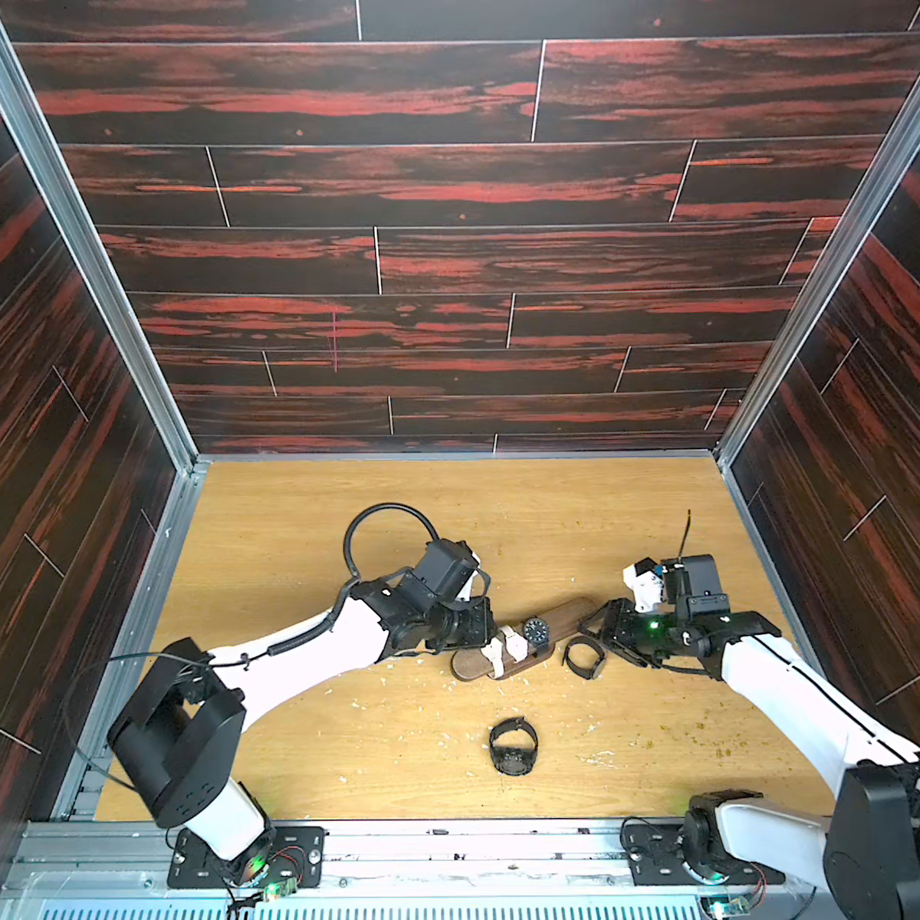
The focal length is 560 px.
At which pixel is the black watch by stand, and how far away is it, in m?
(566, 658), 0.924 m
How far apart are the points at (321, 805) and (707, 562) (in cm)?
61.9
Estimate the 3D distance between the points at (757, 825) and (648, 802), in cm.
23.3
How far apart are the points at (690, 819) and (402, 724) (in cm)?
40.9
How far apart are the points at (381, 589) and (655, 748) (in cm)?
52.4
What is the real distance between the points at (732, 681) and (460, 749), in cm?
41.1
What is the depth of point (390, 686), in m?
0.904
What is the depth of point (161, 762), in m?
0.446
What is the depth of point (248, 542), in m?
1.094
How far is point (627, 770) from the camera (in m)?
0.828
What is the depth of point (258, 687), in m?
0.470
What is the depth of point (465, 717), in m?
0.876
